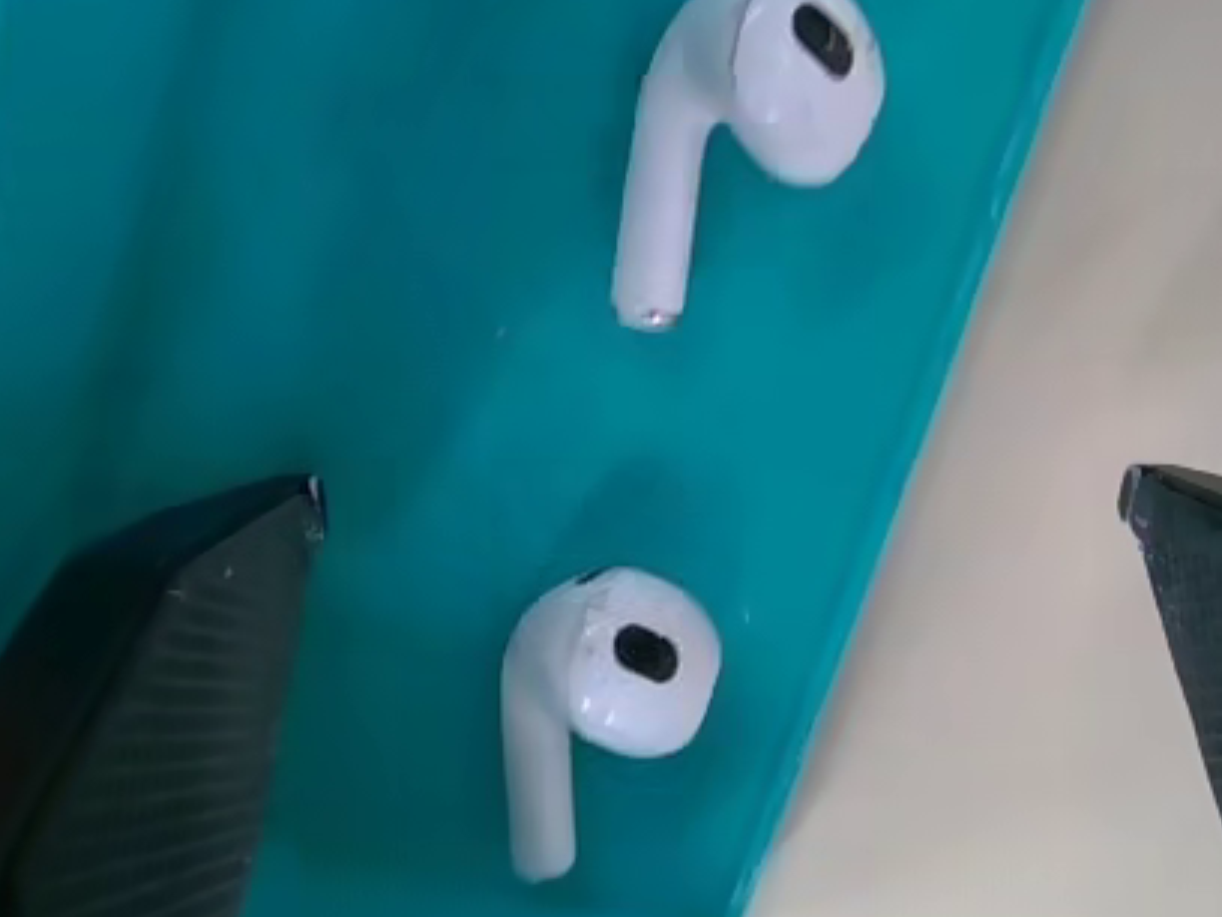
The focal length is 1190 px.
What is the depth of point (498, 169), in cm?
10.8
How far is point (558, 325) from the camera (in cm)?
11.5
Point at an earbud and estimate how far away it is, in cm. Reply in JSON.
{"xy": [612, 663], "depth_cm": 11.2}
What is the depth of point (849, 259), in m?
0.12
